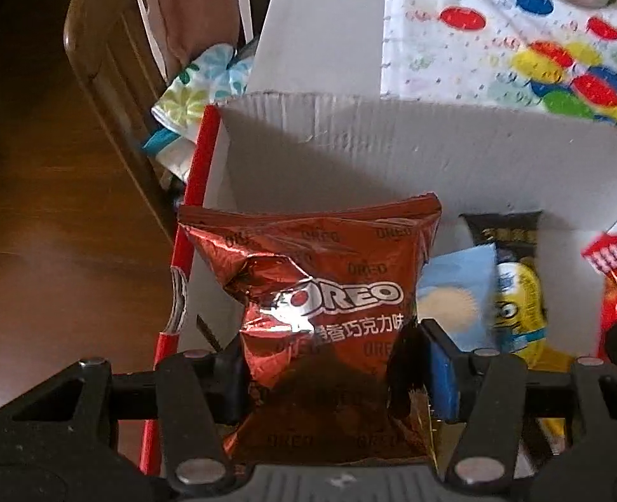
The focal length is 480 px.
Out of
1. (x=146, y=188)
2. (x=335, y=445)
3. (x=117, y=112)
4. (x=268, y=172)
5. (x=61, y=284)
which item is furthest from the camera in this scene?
(x=61, y=284)

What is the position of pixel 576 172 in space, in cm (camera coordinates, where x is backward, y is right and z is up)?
(-25.7, 16.5, 4.7)

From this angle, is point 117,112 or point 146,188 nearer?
point 117,112

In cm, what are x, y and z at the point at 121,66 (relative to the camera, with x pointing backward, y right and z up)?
(-54.7, -24.4, 23.2)

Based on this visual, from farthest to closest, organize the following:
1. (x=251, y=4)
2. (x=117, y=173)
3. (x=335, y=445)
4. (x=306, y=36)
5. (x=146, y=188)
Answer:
(x=117, y=173), (x=251, y=4), (x=146, y=188), (x=306, y=36), (x=335, y=445)

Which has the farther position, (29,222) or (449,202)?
(29,222)

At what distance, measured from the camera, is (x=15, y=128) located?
135.4 centimetres

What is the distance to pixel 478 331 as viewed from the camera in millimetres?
233

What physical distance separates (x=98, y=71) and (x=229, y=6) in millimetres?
295

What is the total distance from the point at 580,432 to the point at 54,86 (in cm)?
176.5

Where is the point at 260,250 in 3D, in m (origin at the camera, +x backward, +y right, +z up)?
(-0.133, -0.014, 0.000)

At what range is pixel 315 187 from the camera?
289 millimetres

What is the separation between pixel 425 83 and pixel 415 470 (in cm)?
37.5

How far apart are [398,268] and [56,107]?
1.600 meters

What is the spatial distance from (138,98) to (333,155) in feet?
1.455

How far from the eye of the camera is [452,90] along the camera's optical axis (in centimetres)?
37.9

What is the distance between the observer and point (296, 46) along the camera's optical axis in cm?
41.1

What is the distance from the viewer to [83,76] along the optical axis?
1.486 feet

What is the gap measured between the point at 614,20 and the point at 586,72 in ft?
0.466

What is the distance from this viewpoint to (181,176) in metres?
0.666

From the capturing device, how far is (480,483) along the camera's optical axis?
5.7 centimetres

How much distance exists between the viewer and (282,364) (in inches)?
4.60
